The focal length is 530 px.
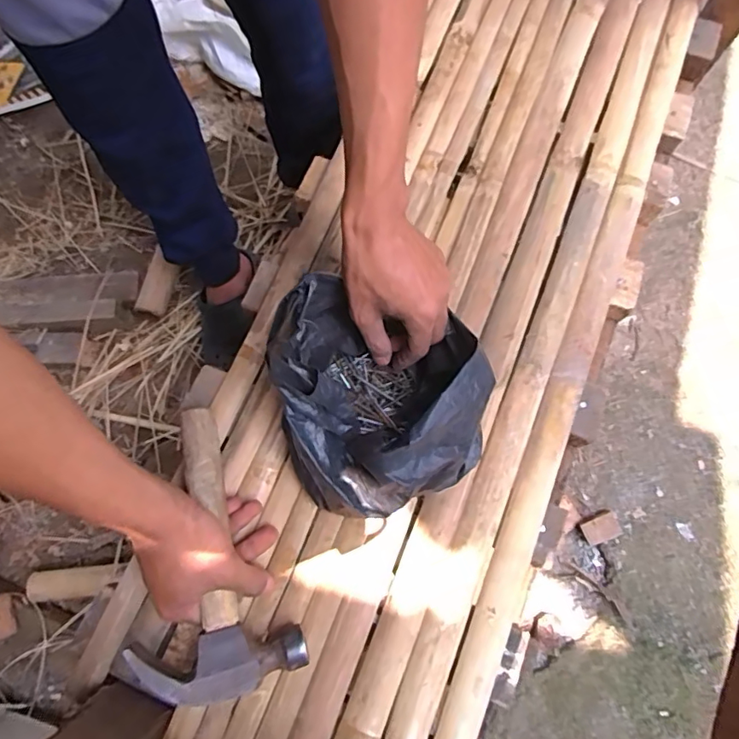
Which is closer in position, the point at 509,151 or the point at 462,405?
the point at 462,405

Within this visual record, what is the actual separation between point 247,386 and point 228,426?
0.04 metres

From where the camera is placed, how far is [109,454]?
1.100 ft

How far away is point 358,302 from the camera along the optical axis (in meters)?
0.41

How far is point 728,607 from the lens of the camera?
2.864ft

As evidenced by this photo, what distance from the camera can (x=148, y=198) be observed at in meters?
0.73

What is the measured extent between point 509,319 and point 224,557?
321mm

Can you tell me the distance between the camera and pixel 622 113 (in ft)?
1.82

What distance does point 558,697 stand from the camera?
2.724ft

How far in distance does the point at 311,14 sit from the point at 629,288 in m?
0.43

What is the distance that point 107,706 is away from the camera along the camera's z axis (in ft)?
1.28

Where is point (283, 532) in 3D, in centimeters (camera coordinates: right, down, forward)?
(-7.3, 14.0, 45.2)

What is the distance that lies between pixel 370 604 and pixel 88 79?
606 millimetres

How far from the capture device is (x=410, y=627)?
0.43m

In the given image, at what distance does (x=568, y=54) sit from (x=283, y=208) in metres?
0.60

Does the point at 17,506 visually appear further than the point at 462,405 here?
Yes

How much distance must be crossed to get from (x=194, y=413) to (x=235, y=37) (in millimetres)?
989

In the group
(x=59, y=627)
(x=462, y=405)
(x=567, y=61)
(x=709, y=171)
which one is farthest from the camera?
(x=709, y=171)

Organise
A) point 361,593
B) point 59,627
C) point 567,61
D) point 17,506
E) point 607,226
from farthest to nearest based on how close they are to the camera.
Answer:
point 17,506 → point 59,627 → point 567,61 → point 607,226 → point 361,593

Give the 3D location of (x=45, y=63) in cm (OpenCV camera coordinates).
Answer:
(-33.6, -31.7, 54.7)

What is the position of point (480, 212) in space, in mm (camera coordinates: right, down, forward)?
(111, -156, 525)

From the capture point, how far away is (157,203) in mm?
738

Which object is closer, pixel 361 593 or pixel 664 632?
pixel 361 593
